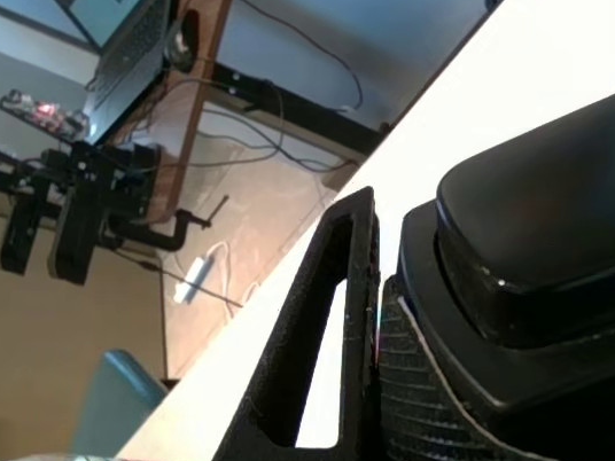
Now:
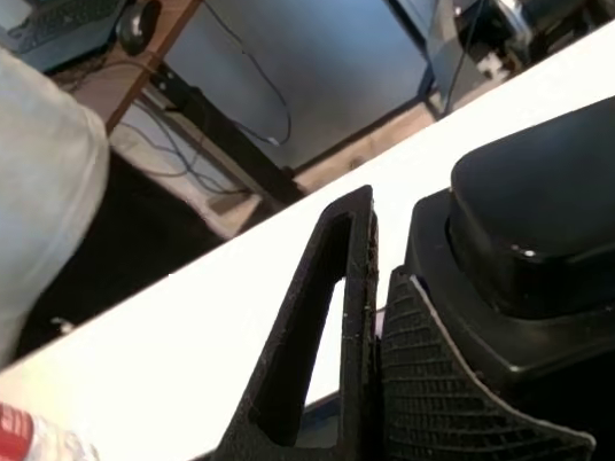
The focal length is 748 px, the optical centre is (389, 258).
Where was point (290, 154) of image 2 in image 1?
[381, 112]
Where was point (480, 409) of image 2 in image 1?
on the gripper
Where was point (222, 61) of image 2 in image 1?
[286, 43]
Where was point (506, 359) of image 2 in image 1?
on the gripper
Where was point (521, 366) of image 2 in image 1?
on the gripper
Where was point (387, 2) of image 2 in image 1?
out of view
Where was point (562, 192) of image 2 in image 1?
on the gripper
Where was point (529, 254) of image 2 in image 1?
on the gripper
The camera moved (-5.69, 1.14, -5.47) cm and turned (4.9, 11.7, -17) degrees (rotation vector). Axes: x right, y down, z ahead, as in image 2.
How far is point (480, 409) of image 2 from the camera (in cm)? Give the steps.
Match in image 1: it moves with the camera, so can't triangulate
Depth by eye ≈ 7.0 cm
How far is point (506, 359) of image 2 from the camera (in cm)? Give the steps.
Match in image 1: it moves with the camera, so can't triangulate
Depth by eye ≈ 6.7 cm
